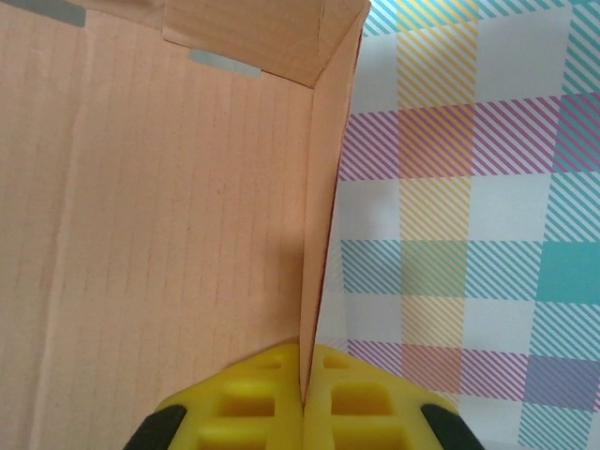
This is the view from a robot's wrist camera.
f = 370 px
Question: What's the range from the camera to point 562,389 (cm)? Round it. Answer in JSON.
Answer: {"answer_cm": 52}

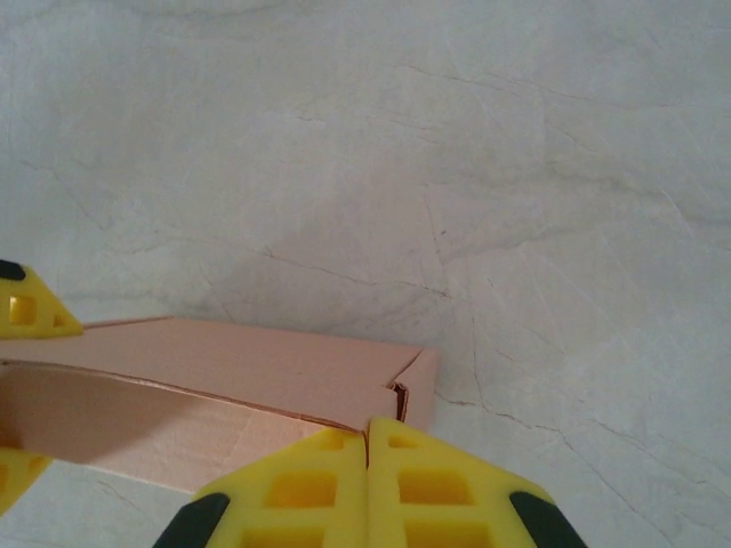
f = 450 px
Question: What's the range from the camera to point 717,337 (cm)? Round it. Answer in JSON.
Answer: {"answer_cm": 20}

